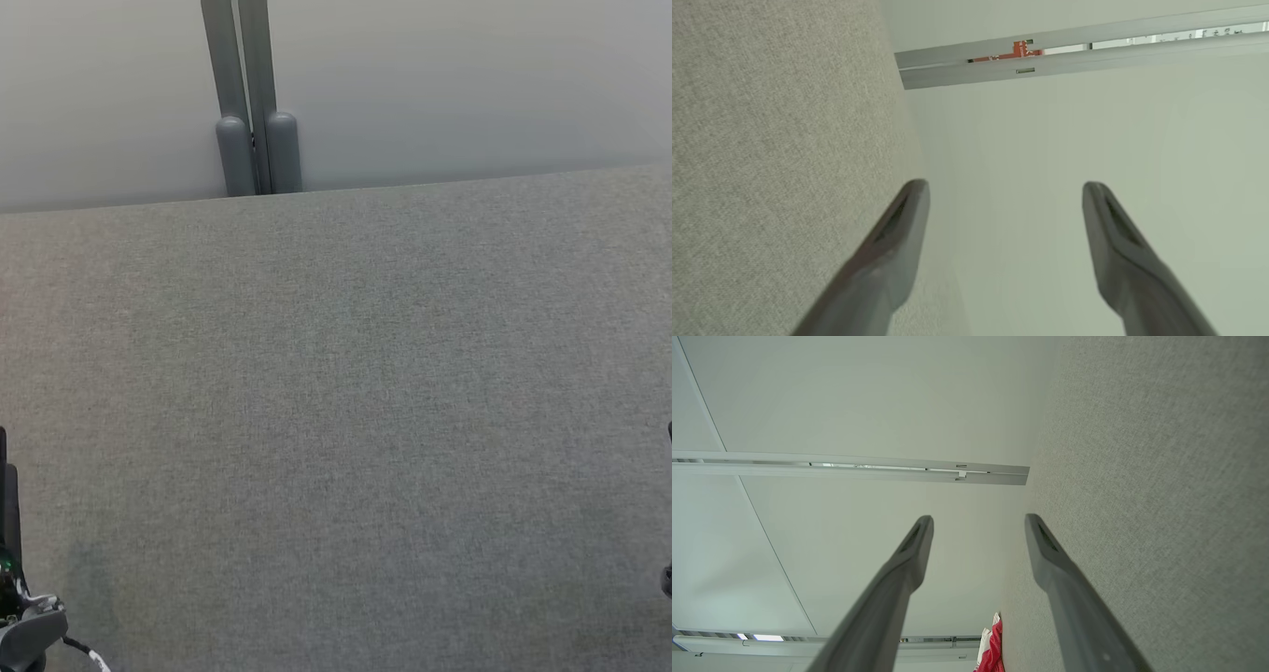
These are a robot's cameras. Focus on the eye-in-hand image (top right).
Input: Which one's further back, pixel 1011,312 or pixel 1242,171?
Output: It would be pixel 1011,312.
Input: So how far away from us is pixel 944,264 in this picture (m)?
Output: 0.504 meters, roughly.
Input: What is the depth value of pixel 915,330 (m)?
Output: Looks like 0.366 meters.
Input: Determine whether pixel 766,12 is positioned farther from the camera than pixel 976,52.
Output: No.
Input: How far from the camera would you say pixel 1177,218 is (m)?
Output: Roughly 0.851 meters from the viewpoint.
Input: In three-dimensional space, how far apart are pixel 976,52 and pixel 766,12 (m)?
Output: I'd say 0.542 meters.
